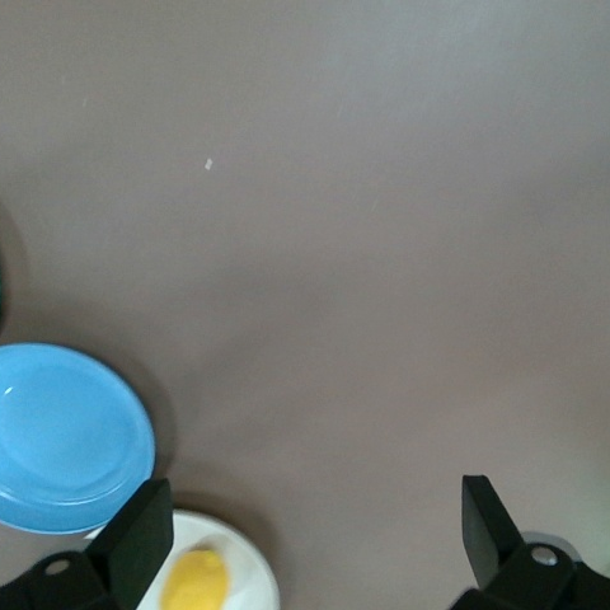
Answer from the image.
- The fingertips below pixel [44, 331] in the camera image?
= yes
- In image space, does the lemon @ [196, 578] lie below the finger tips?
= yes
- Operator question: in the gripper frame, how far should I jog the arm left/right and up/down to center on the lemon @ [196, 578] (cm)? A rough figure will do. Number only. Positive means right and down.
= [-14, 24]
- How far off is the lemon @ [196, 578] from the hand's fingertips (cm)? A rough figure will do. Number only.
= 41
